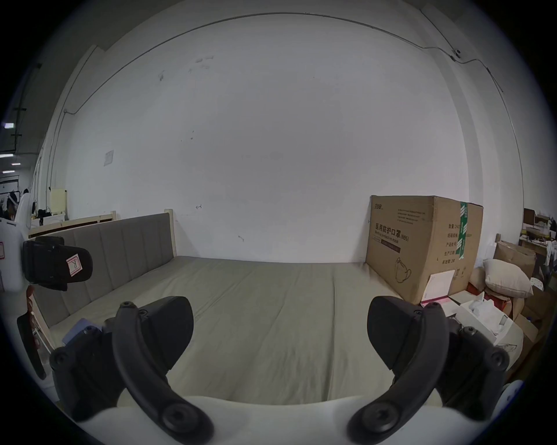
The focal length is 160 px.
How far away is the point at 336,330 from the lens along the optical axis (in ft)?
1.540

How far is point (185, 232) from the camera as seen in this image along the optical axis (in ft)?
3.847

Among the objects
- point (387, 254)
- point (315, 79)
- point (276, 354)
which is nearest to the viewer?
point (276, 354)

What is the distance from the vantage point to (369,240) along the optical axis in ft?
3.545

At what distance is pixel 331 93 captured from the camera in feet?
3.112

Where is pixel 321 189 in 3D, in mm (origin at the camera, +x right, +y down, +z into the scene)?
(287, -228, 1075)

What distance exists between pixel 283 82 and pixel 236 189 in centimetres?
91.6

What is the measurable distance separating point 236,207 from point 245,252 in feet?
1.086

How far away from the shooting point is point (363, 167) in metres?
1.028

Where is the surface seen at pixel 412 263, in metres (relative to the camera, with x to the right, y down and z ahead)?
(0.627, 0.190, 0.587)

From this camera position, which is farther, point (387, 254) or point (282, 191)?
point (282, 191)

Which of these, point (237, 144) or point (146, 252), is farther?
point (237, 144)

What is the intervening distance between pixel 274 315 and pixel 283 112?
121.9cm

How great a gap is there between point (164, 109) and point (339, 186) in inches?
66.10

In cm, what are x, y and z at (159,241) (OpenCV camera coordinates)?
(-85.5, 13.7, 98.6)

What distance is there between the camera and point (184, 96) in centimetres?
100.8

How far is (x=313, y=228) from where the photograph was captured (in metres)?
1.113

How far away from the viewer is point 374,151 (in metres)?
1.000

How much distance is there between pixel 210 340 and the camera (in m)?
0.408

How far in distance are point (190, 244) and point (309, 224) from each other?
92.6 centimetres

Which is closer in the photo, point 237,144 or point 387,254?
point 387,254

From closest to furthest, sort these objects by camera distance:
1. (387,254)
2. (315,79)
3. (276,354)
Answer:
(276,354) < (387,254) < (315,79)

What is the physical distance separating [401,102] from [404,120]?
18.8 cm
